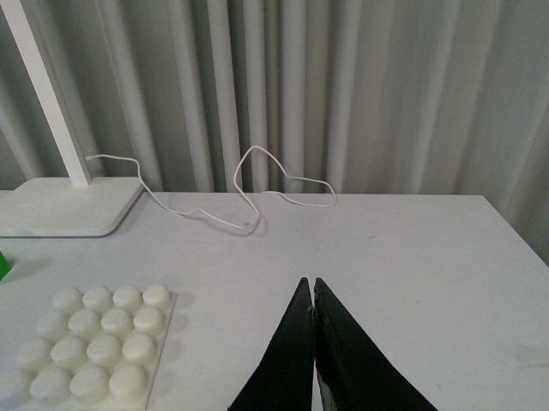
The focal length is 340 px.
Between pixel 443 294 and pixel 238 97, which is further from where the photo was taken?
pixel 238 97

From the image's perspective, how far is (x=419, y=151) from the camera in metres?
0.563

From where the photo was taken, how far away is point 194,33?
49.4cm

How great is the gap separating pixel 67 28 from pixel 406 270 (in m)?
0.587

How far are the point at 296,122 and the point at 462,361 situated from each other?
37.9cm

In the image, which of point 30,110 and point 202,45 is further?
point 30,110

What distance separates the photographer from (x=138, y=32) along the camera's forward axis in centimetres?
50.2

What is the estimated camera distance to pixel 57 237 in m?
0.478

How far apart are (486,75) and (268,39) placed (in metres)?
0.337

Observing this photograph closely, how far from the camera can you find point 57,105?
19.35 inches

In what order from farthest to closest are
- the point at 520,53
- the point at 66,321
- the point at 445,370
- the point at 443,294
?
the point at 520,53 > the point at 443,294 > the point at 66,321 > the point at 445,370

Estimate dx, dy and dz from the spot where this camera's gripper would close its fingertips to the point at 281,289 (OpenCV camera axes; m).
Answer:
(0.000, 0.069, 0.290)

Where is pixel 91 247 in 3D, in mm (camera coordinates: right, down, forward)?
(-248, 51, 459)

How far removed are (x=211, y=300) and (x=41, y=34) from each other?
43.5 centimetres

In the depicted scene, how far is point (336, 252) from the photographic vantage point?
0.444 m

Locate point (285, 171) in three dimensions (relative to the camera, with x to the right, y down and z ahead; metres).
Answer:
(0.017, -0.063, 0.570)

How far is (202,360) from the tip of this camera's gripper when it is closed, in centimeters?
25.6

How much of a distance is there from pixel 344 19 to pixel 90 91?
0.413 m

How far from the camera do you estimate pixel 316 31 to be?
48.3 centimetres

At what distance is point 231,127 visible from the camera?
1.772 ft

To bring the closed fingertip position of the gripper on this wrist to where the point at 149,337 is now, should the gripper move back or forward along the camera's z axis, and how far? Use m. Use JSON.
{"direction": "forward", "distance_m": 0.209}

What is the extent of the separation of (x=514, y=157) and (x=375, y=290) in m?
0.360

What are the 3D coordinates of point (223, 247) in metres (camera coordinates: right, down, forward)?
(-0.068, 0.051, 0.456)

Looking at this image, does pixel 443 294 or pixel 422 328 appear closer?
pixel 422 328

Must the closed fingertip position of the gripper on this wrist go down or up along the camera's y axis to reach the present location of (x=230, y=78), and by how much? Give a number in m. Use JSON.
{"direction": "up", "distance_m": 0.217}

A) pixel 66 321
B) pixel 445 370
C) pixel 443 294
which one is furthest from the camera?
pixel 443 294

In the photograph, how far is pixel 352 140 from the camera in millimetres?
566
